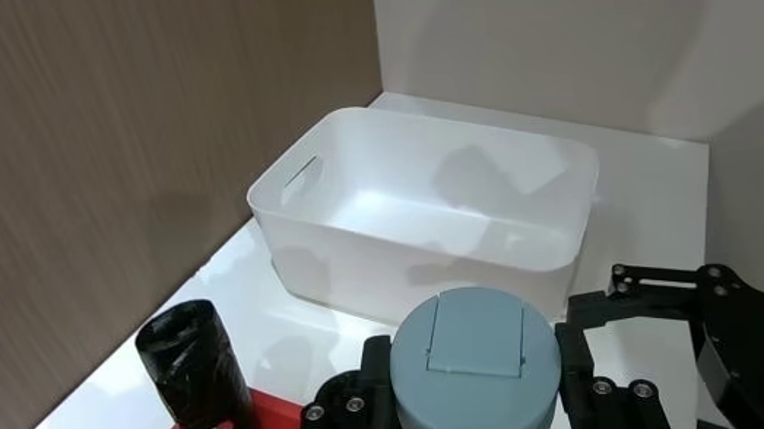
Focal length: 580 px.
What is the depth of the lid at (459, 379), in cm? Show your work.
Physical size ≈ 4.8 cm
Edge pixels: (392, 379), (558, 379)
Size in the image = 558 - 392 = 166 px
Distance from the camera = focal length * physical size / size in the image = 580 * 4.8 / 166 = 16.8 cm
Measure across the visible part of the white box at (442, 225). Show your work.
Physical size ≈ 33.5 cm
Edge pixels: (248, 194), (580, 247)
Size in the image = sqrt((580 - 248)^2 + (247 - 194)^2) = 336 px
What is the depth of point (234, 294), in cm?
57.7
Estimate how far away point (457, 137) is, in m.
0.62
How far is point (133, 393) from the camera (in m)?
0.49
